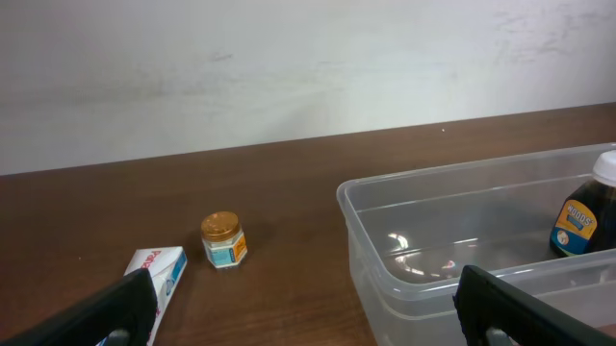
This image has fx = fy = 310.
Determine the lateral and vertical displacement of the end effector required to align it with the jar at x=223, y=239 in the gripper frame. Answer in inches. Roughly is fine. 3 inches left, then 5 inches down
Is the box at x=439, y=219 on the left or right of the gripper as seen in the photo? right
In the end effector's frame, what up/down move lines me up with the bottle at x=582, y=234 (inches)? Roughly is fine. 4 inches down
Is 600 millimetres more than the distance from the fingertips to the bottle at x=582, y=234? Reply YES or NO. YES
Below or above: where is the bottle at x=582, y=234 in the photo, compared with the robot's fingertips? above
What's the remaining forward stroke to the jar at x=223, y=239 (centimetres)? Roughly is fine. about 18 centimetres
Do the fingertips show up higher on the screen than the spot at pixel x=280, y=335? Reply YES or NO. YES
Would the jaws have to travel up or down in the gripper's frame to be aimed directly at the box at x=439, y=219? down
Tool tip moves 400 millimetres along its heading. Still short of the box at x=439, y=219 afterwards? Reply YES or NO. NO
